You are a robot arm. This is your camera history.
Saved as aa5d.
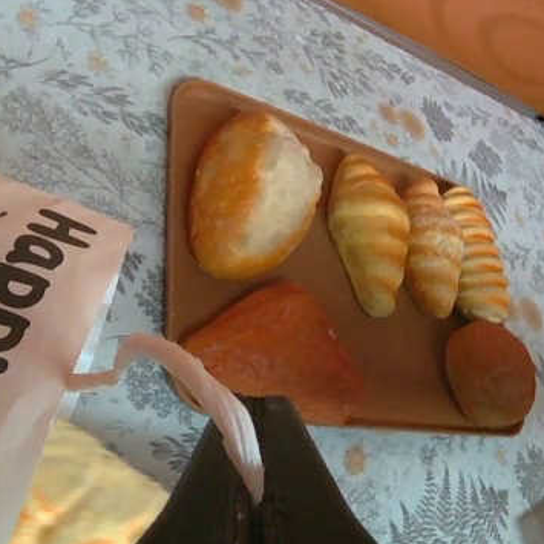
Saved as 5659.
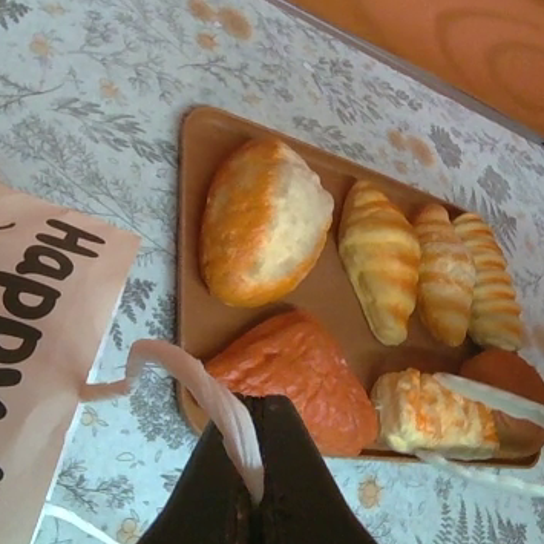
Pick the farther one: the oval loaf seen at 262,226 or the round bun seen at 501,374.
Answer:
round bun
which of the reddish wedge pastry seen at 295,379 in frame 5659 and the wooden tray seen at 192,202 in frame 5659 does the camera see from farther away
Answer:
wooden tray
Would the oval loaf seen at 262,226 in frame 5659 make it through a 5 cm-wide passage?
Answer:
no
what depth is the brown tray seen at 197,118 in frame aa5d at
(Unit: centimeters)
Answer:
48.3
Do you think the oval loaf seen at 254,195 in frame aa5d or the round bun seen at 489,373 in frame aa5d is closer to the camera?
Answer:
oval loaf
